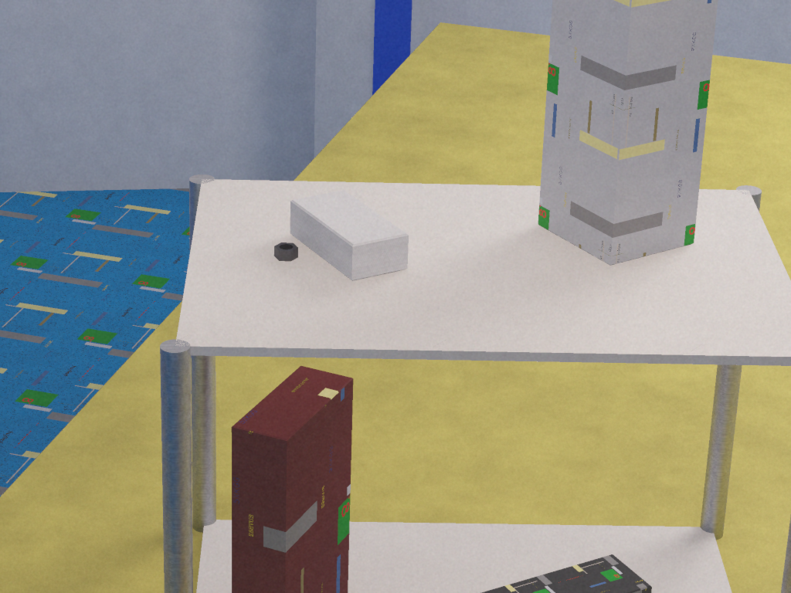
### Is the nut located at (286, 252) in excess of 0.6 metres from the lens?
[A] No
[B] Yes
[B] Yes

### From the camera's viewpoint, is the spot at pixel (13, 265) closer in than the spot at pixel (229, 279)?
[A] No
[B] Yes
[A] No

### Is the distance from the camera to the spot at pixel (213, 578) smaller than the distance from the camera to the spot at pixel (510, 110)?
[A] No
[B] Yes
[B] Yes

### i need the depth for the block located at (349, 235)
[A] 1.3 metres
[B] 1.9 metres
[A] 1.3 metres

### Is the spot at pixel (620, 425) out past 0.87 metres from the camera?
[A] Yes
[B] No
[A] Yes

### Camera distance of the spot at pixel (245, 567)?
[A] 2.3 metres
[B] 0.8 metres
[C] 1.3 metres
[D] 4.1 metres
[C] 1.3 metres

